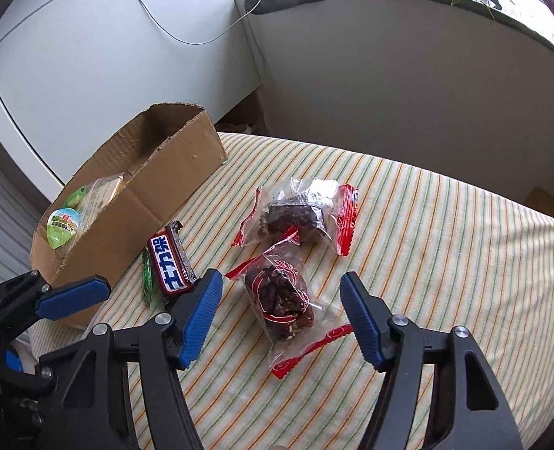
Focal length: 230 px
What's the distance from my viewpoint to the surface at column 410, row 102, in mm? 446 millimeters
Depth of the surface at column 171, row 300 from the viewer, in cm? 14.7 centimeters
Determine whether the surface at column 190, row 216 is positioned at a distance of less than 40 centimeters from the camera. yes
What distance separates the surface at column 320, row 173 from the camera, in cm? 19.4 centimeters
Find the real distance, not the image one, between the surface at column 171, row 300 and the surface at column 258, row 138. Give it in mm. 192 millimeters
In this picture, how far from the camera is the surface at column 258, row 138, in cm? 24.6 centimeters
